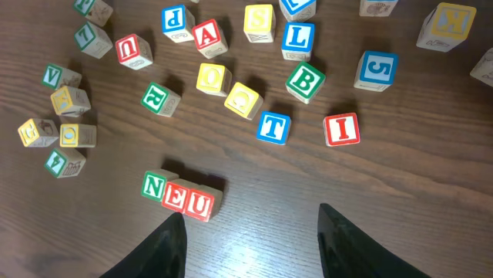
If the wrist turned the camera away from the blue-rimmed cube seen at (377, 66), would it be turning right or left?
(A) left
(B) right
Answer: A
If the green-faced cube seen at (306, 78) switched sides relative to the gripper, would it end up on the camera's right?
(A) yes
(B) no
Answer: B
